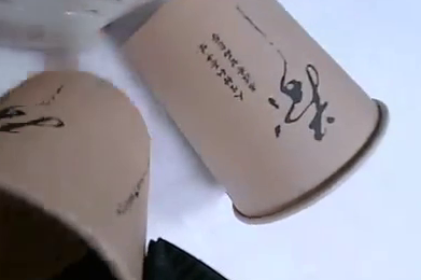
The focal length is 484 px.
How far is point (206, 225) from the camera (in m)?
0.225
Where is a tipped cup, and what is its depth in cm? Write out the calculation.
Pixel: (251, 95)
Endpoints: (159, 8), (333, 184)
Span in pixels = √((333 - 159)² + (184 - 8)²) = 247 px
Physical span ≈ 8.5 cm
Distance = focal length × physical span / span in pixels = 484 × 8.5 / 247 = 16.7 cm
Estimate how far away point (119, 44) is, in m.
0.199
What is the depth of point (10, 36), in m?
0.170
